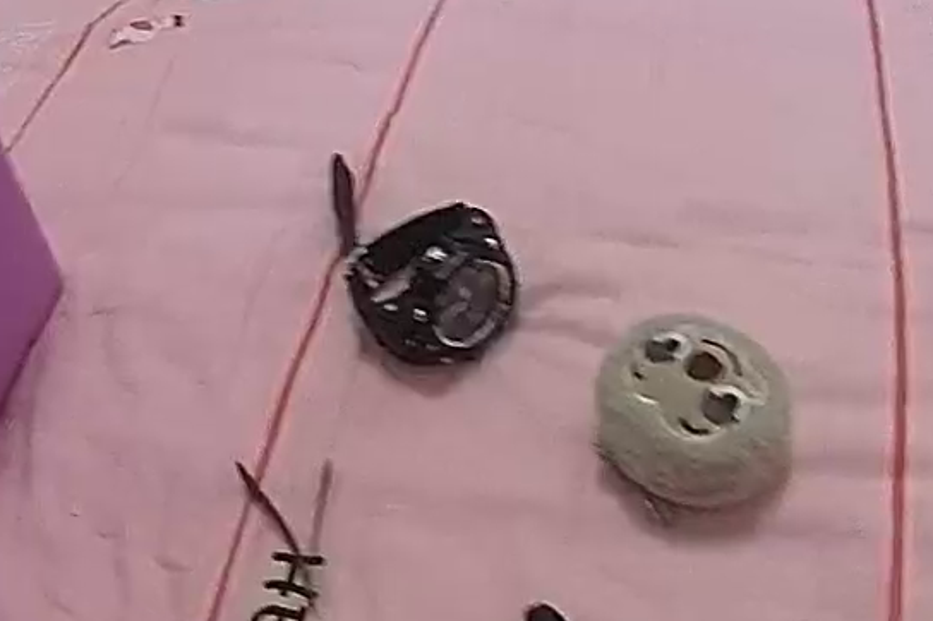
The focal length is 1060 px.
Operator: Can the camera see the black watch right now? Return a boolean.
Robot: True
